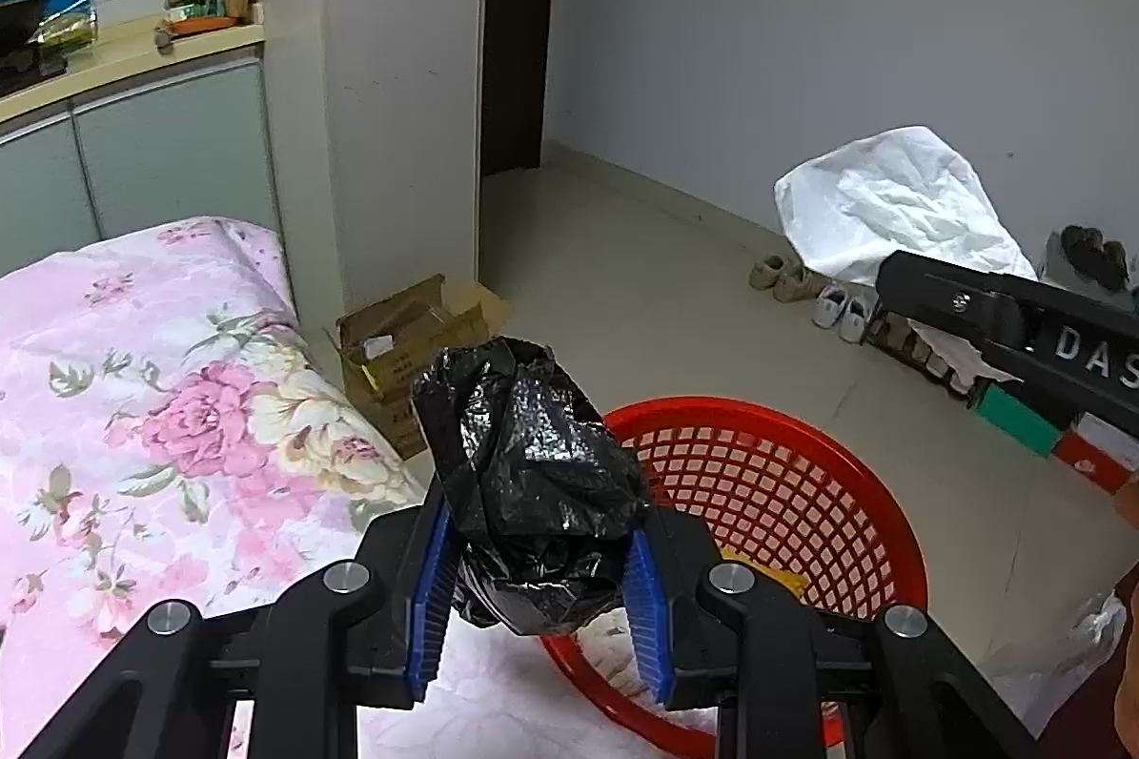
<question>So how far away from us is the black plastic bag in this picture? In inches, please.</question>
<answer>4</answer>
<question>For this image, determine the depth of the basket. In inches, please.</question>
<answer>13</answer>
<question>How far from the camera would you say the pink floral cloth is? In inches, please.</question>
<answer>10</answer>
